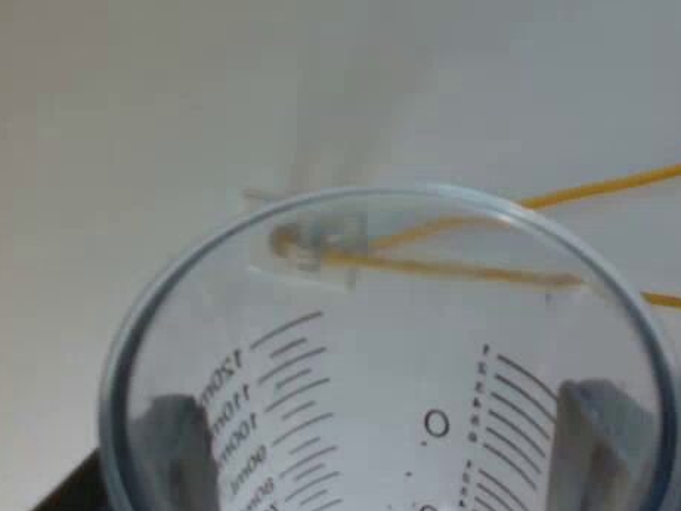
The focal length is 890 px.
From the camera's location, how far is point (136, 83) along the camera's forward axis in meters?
0.67

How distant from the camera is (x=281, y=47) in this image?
2.248 feet

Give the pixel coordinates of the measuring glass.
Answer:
(396, 398)

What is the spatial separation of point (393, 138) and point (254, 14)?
0.15m

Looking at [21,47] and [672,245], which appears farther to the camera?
[672,245]

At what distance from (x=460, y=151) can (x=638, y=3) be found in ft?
0.62

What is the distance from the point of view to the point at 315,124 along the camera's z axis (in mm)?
709

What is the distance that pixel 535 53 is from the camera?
72.9 cm

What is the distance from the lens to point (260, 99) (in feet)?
2.27

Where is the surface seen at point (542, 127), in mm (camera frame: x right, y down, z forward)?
(168, -106, 744)

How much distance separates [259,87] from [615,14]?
29.8cm

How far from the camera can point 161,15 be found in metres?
0.66

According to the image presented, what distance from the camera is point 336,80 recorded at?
704mm

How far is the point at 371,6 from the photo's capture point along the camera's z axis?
69.5 centimetres

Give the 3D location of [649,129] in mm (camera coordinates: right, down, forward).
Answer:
(262, -107, 761)

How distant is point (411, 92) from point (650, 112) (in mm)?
209
